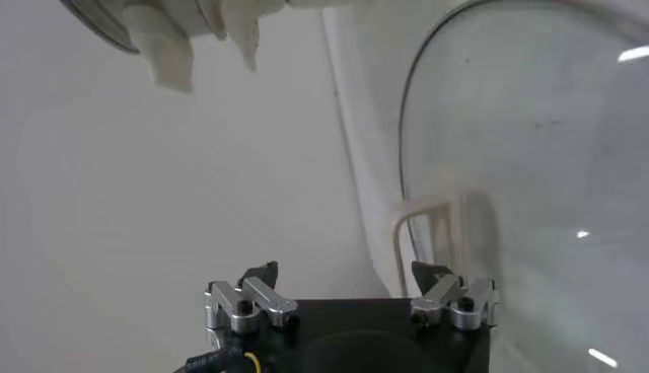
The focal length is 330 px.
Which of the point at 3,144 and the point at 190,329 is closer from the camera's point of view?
the point at 3,144

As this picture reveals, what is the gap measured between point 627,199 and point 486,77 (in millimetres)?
93

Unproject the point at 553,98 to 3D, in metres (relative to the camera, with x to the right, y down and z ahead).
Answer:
(0.099, -0.040, 0.145)

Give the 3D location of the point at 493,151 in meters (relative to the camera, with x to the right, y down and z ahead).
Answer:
(0.097, -0.022, 0.194)

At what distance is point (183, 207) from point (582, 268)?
58.5 centimetres

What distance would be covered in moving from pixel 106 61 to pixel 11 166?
0.776ft

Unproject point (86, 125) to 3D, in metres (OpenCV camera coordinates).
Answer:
(-0.399, -0.107, 0.546)

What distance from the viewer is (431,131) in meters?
0.267

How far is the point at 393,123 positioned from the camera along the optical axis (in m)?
0.347

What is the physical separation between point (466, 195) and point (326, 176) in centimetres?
40.5

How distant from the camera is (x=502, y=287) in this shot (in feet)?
0.718

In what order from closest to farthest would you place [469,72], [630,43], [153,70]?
[630,43]
[469,72]
[153,70]

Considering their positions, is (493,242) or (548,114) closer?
(548,114)

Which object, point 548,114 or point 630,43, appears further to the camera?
point 548,114

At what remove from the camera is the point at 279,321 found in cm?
15.5

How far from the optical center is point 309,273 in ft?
2.177

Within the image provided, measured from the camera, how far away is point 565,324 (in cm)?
17.0

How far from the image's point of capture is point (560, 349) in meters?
0.178

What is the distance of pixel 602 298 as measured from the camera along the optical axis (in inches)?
5.69

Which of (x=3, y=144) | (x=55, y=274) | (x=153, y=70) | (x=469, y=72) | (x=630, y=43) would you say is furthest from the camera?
(x=55, y=274)

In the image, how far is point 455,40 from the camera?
203mm

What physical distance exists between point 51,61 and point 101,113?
0.332ft

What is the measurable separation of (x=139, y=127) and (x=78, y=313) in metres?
0.370
